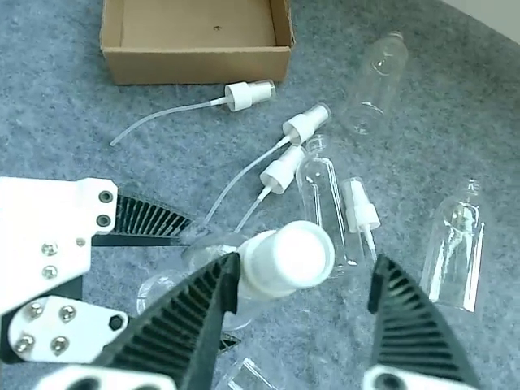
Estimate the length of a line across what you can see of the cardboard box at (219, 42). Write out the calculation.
Physical size ~ 15.5 cm
Endpoints: (100, 42), (294, 42)
Size in pixels = 294 - 100 = 194 px
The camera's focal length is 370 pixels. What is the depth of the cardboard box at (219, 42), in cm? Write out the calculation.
Distance from the camera = focal length * physical size / size in pixels = 370 * 15.5 / 194 = 29.6 cm
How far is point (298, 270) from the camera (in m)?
0.114
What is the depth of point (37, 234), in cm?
12.3
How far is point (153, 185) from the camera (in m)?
0.287
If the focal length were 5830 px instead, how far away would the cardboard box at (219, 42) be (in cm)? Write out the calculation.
Distance from the camera = focal length * physical size / size in pixels = 5830 * 15.5 / 194 = 465.8 cm
